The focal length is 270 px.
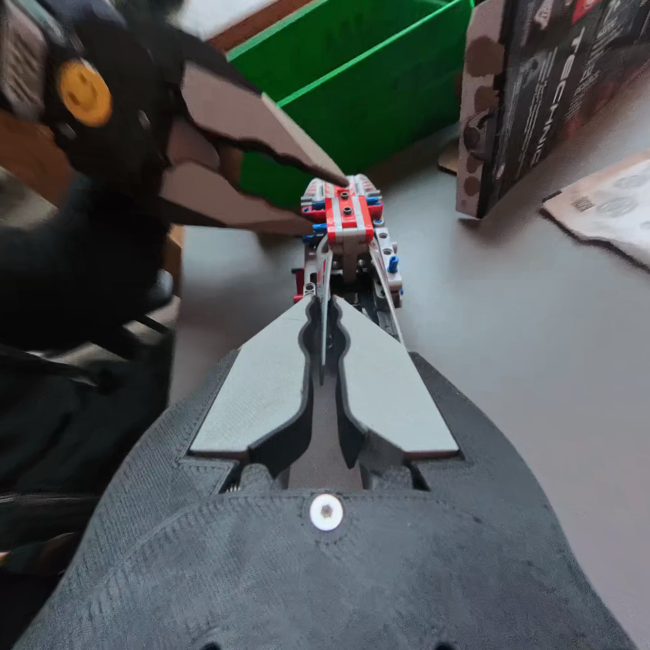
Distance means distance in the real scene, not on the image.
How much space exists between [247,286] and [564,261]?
27.8cm

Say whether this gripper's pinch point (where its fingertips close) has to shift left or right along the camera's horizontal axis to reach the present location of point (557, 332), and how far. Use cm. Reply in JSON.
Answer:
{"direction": "right", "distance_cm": 15.5}

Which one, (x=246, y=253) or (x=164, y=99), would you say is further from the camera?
(x=246, y=253)

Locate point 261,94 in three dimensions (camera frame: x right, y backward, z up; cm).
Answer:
(-3.4, -14.6, 12.4)

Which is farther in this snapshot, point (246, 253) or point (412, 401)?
point (246, 253)

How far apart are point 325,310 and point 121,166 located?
0.142 metres

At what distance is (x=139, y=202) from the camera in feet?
0.537

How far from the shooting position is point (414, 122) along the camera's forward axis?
297 millimetres

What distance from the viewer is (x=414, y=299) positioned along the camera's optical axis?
0.226m

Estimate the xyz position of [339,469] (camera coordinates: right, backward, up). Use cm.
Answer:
(1.0, -18.5, -9.8)

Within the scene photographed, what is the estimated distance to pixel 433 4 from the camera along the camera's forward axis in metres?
0.296

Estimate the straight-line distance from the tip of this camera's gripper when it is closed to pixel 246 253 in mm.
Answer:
207

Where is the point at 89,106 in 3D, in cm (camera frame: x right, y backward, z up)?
(-12.4, -14.4, 11.5)

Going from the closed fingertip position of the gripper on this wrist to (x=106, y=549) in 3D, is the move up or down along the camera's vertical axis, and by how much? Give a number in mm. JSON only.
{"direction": "down", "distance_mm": 54}

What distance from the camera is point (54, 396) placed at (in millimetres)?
286

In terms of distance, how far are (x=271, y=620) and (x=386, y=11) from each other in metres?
0.565

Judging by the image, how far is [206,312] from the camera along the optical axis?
0.299 meters

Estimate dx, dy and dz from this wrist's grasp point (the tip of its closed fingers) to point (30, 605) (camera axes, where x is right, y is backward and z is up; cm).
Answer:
(-21.7, -4.9, -22.1)

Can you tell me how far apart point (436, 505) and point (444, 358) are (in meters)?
0.160

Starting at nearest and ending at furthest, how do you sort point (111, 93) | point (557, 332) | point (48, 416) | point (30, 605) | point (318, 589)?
point (318, 589), point (111, 93), point (557, 332), point (30, 605), point (48, 416)

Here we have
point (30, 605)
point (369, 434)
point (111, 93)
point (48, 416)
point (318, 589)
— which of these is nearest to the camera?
point (318, 589)

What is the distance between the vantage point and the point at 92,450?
0.797 feet

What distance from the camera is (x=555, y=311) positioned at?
18.8 centimetres

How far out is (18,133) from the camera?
0.636 metres

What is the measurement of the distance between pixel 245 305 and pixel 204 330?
0.166ft

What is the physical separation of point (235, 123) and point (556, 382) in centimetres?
24.2

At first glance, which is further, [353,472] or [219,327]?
[219,327]
